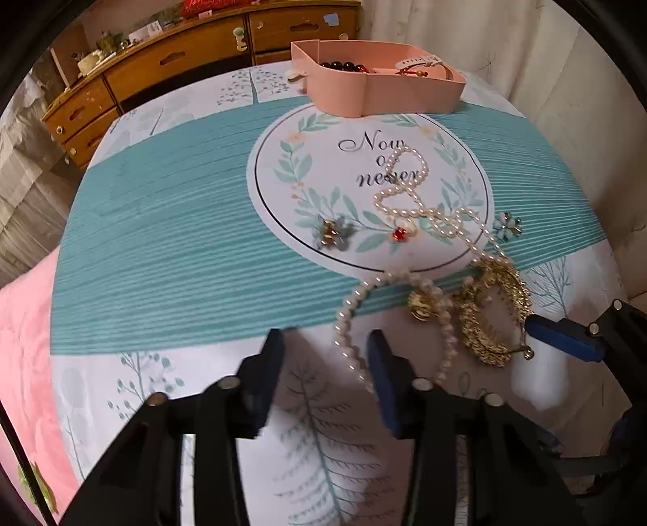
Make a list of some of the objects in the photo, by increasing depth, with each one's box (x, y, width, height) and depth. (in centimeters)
1. gold hair claw clip: [455, 259, 79, 108], 12.0 cm
2. pearl bracelet: [333, 270, 125, 122], 12.7 cm
3. red pendant: [392, 227, 16, 15], 14.1 cm
4. pearl necklace: [333, 146, 180, 246], 15.4 cm
5. pink plastic box: [291, 40, 175, 77], 17.4 cm
6. black bead bracelet: [320, 61, 49, 12], 22.7 cm

